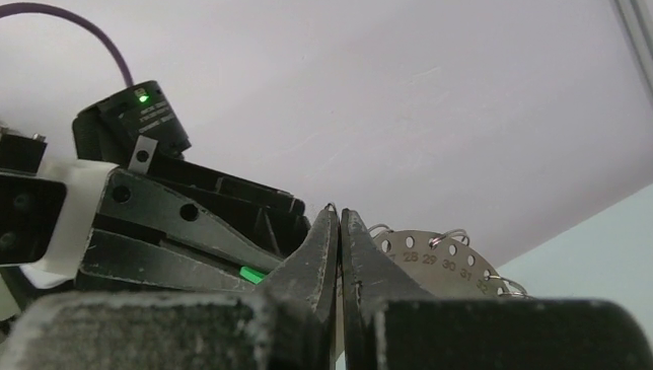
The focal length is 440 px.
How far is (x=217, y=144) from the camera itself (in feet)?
2.391

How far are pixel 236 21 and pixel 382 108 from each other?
0.271 meters

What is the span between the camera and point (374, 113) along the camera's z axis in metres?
0.718

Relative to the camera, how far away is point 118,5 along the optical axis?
0.672 meters

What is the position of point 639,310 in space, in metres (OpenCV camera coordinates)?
(0.358, 0.144, 0.486)

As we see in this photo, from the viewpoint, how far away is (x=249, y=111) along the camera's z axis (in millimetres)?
715

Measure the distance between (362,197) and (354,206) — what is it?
0.070ft

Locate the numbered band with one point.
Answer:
(436, 257)

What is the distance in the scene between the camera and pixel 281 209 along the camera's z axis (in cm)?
23.7

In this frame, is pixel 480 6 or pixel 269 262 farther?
pixel 480 6

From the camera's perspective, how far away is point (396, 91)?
27.96 inches

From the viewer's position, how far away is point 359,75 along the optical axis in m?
0.704

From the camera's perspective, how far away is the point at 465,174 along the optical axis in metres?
0.744

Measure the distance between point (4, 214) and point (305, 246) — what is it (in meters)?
0.151

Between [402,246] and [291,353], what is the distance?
13.6 cm

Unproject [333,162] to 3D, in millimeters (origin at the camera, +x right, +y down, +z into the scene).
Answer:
(12, -38, 738)

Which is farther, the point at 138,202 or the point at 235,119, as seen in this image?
the point at 235,119

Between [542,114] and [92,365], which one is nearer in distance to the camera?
[92,365]
